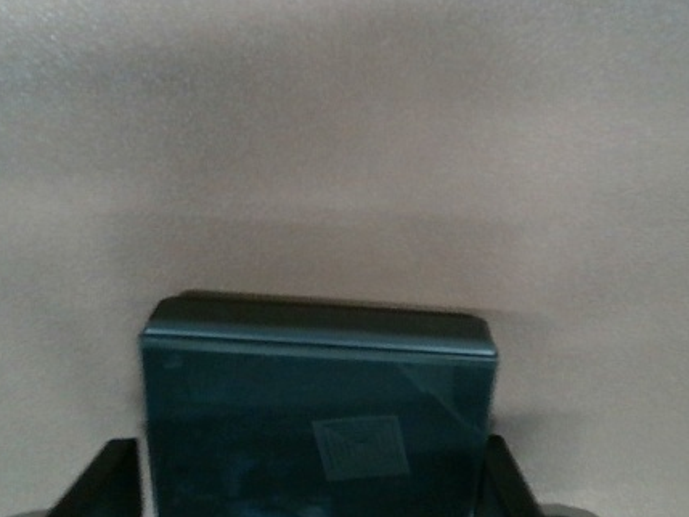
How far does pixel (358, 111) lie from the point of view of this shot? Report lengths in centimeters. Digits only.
12.0
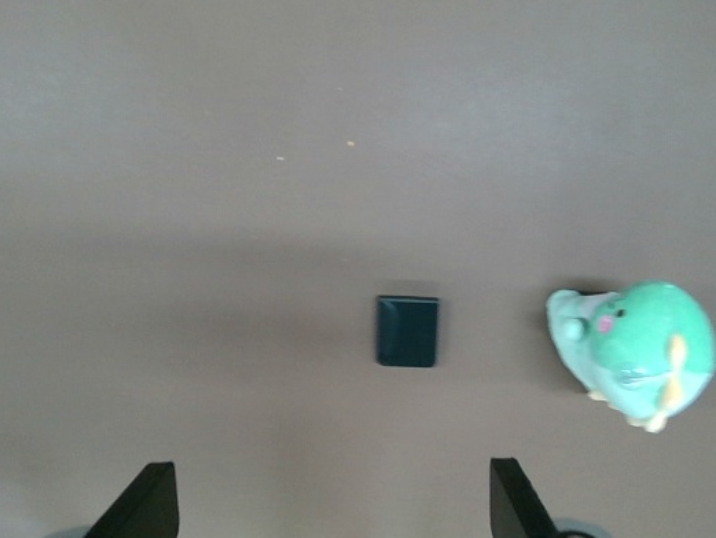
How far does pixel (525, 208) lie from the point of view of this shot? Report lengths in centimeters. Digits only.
60.1
